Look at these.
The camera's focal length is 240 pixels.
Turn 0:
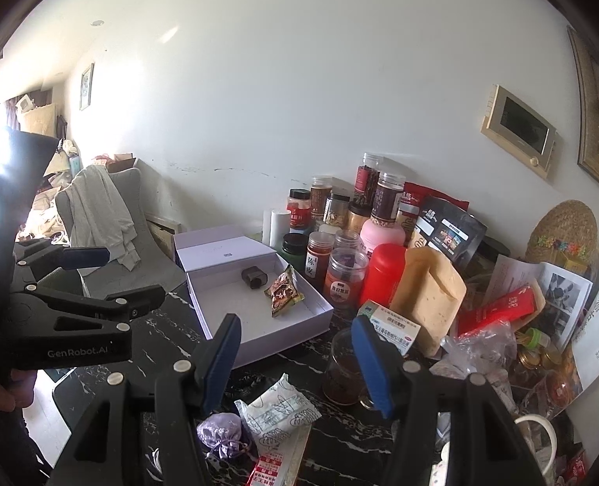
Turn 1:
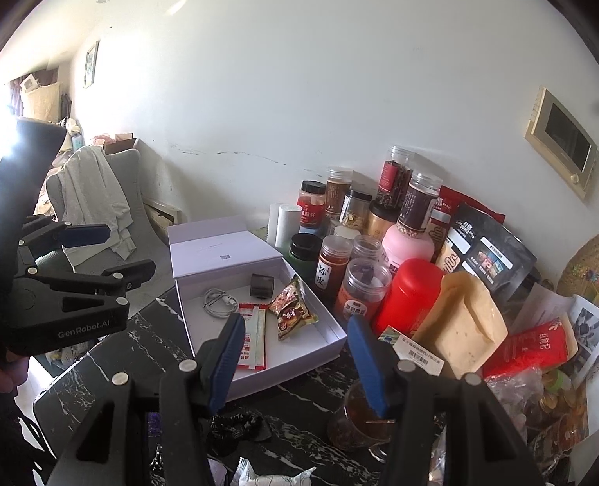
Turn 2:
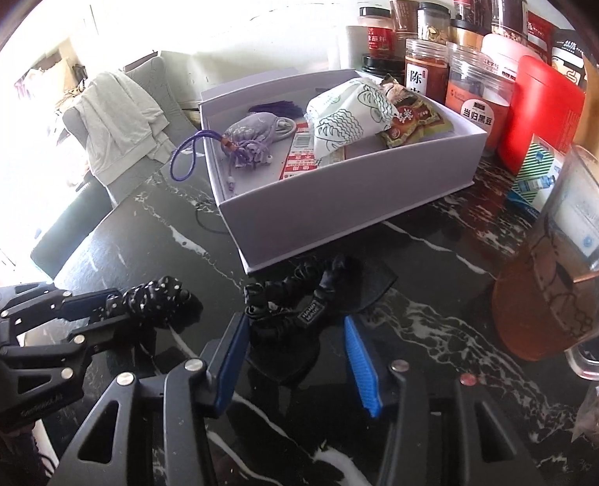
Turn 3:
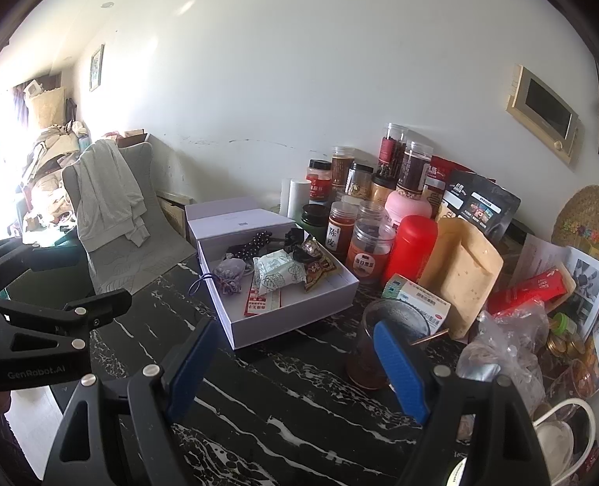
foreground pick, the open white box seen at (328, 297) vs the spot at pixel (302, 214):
open white box seen at (328, 297)
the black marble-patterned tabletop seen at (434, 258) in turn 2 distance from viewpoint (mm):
148
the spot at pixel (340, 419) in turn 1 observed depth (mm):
209
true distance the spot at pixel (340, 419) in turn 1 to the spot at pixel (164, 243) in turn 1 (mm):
1096
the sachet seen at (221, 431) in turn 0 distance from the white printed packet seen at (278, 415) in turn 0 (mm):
77
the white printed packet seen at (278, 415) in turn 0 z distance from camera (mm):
247
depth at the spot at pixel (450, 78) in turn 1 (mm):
357
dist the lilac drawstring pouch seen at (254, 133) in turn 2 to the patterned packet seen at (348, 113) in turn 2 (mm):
90
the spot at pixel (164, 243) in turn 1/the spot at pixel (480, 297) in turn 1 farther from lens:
spot at pixel (164, 243) in turn 1
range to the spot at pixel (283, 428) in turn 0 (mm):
234
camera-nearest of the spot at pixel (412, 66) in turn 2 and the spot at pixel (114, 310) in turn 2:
spot at pixel (114, 310) in turn 2
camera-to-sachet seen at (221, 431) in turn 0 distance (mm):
217
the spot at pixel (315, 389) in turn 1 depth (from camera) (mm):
321
